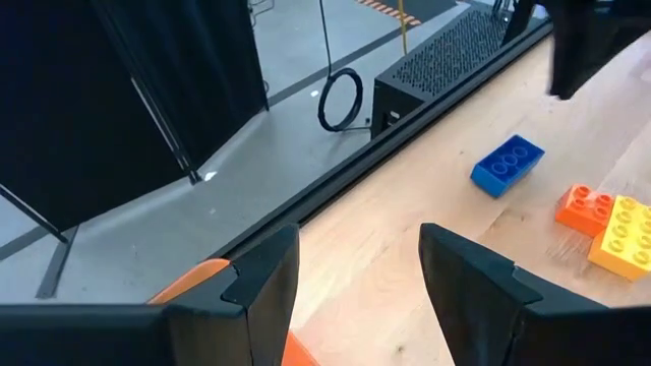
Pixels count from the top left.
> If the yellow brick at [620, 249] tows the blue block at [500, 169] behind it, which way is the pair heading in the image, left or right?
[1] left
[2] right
[2]
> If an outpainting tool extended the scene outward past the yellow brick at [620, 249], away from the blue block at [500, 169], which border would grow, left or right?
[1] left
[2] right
[2]
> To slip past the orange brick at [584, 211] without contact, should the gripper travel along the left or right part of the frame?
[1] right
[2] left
[2]
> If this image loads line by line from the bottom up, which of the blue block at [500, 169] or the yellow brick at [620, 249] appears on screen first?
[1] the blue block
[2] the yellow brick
[2]
